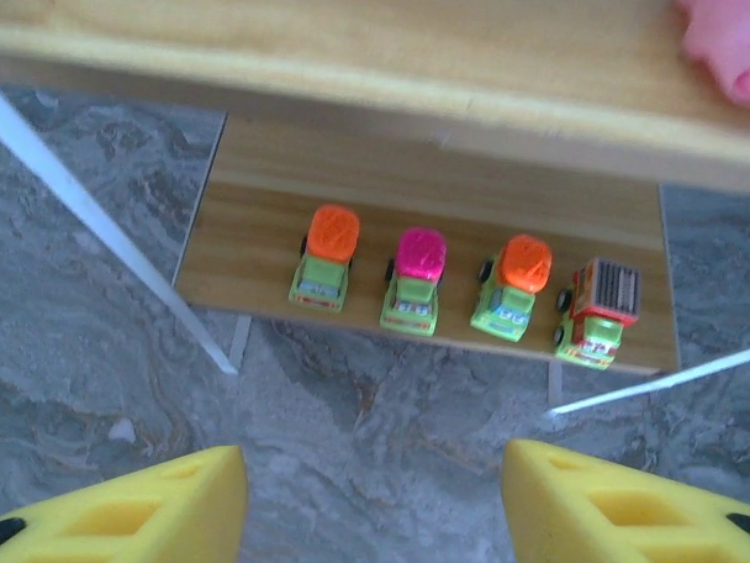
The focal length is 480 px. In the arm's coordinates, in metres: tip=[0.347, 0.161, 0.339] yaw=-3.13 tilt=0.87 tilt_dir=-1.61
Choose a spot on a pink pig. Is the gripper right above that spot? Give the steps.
Pink pig: at (722, 38)
Spot straight below the gripper: (350, 492)
Gap right in the picture ~ 0.080 m
Gap up in the picture ~ 0.090 m
Picture right, in the arm's axes = (cos(yaw), sin(yaw)) = (cos(-3.13), sin(-3.13)) = (-1.000, -0.012)
Picture up, in the arm's axes = (-sin(yaw), cos(yaw)) = (0.012, -1.000)
Move = gap right * picture right + gap up * picture up = 0.080 * (-1.000, -0.012) + 0.090 * (0.012, -1.000) = (-0.079, -0.091) m
New position = tip + move = (0.347, 0.161) + (-0.079, -0.091) = (0.268, 0.070) m
Distance to move = sqrt((-0.079)**2 + (-0.091)**2) = 0.121 m
Lined up (within 0.02 m)? 0.121 >= 0.02, so no
